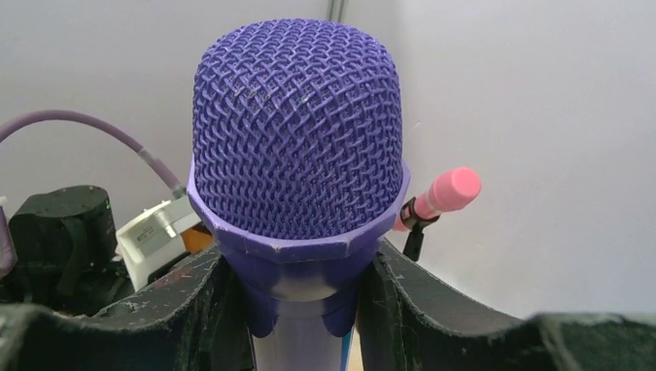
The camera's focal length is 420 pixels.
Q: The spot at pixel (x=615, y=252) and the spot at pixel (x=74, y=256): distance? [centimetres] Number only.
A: 66.5
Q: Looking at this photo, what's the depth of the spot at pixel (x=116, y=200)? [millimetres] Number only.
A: 758
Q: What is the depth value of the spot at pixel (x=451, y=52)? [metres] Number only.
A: 0.740
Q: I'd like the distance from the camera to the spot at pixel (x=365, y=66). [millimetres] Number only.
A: 80
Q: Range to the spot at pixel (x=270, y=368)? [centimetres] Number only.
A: 12.7
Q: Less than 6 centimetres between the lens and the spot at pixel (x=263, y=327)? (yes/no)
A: No
